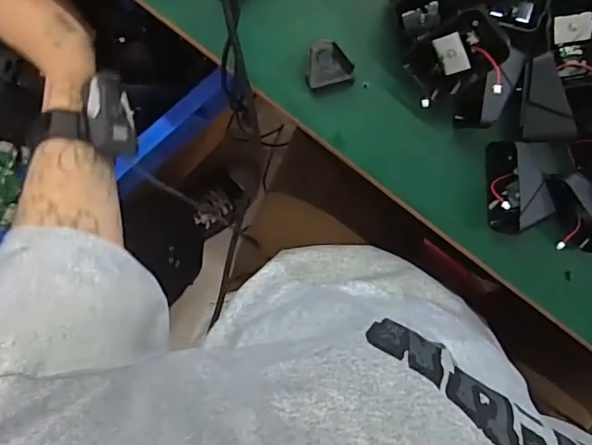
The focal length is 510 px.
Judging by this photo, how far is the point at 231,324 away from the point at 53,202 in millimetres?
168

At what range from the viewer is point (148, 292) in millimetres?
367

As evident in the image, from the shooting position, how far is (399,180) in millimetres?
396

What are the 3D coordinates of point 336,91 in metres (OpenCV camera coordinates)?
(0.032, -0.101, 0.387)

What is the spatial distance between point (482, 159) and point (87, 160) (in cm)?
31.9

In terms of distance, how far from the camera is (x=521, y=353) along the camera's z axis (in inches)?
22.76

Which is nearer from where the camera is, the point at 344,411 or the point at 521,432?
the point at 344,411

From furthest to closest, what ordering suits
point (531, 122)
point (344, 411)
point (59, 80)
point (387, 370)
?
point (59, 80)
point (531, 122)
point (387, 370)
point (344, 411)

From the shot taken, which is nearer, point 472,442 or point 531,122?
point 472,442

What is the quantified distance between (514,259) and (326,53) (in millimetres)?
220

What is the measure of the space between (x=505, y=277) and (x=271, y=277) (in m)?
0.21

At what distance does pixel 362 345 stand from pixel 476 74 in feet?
0.65

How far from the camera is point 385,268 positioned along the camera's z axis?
1.568ft

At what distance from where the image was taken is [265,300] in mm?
478

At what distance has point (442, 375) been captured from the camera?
25.7cm

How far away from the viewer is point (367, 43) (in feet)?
1.25

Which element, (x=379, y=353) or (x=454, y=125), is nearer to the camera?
(x=379, y=353)

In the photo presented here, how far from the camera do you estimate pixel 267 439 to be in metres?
0.21

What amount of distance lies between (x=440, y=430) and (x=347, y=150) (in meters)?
0.23

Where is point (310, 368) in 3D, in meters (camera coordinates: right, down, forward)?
(0.009, 0.070, 0.256)

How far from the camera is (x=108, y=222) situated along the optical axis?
0.43 meters

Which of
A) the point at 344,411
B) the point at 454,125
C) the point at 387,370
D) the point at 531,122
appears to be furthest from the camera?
the point at 454,125

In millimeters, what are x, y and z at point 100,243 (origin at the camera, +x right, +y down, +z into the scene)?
(-129, 13, 374)
